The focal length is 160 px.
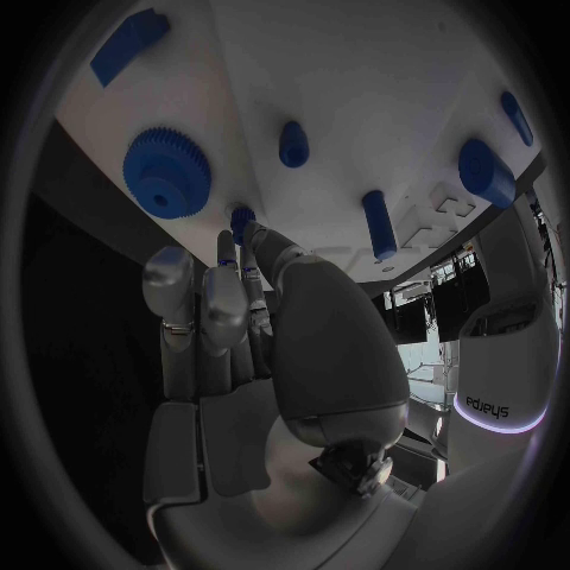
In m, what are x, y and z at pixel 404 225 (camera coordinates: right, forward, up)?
(0.132, 0.137, 0.051)

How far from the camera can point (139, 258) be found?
0.18 meters

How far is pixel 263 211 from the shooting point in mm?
131

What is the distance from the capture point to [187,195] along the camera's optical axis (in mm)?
83

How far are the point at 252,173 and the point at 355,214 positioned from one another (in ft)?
0.27

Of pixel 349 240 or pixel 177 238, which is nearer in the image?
pixel 177 238

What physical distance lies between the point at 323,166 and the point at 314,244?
110mm

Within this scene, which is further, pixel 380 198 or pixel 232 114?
pixel 380 198

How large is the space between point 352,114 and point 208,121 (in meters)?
0.07

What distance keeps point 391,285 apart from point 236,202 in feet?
1.56

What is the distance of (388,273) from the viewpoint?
0.29 meters

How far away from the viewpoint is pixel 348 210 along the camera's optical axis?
4.43 inches

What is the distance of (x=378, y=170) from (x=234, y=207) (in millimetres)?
109

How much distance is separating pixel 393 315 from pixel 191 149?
75.51 inches

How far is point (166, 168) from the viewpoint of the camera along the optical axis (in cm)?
6.5

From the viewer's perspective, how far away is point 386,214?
89 mm

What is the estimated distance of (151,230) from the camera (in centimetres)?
13.6

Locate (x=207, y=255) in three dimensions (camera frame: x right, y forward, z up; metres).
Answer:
(-0.098, 0.195, 0.030)

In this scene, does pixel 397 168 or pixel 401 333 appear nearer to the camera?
pixel 397 168

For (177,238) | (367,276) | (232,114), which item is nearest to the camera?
(232,114)

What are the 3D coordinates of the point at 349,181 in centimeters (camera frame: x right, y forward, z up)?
(4.3, 8.7, 5.2)

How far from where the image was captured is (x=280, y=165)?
7.8 centimetres

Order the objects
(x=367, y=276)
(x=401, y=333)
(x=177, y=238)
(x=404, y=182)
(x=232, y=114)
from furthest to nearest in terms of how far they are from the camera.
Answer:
(x=401, y=333) → (x=367, y=276) → (x=177, y=238) → (x=404, y=182) → (x=232, y=114)
